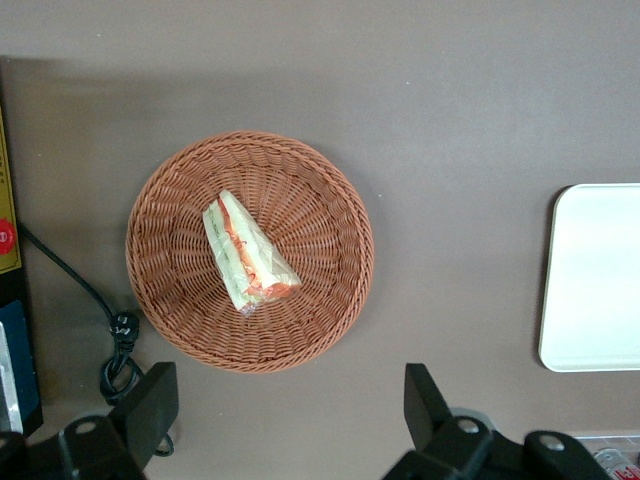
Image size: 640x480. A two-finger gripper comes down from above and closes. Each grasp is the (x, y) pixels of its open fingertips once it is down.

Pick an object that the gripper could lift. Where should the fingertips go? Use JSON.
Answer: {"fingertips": [[99, 352], [143, 356]]}

